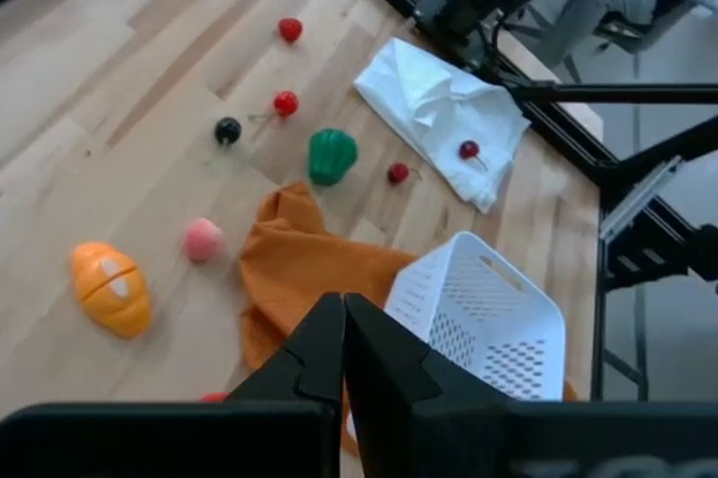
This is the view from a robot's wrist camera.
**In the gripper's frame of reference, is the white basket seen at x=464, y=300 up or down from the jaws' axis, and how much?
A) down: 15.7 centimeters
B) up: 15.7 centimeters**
A

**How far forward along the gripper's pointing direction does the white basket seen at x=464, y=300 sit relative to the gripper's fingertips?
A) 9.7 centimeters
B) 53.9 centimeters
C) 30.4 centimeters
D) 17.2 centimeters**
C

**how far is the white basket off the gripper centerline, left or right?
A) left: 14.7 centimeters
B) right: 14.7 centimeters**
B

